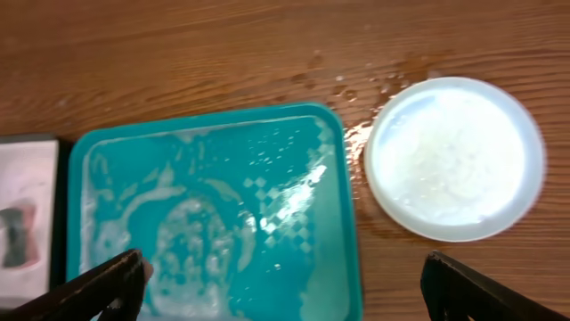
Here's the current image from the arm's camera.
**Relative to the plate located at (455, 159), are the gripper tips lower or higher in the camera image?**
lower

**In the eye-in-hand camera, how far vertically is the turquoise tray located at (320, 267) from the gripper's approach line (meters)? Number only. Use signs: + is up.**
-0.200

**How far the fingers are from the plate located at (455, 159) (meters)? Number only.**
0.320

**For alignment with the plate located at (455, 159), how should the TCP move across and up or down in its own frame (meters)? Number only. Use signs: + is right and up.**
(0.202, -0.069)

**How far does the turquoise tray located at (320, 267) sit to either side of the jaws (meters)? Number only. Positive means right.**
0.046

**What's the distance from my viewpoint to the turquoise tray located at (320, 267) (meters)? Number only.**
0.358

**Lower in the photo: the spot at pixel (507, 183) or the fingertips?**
the fingertips

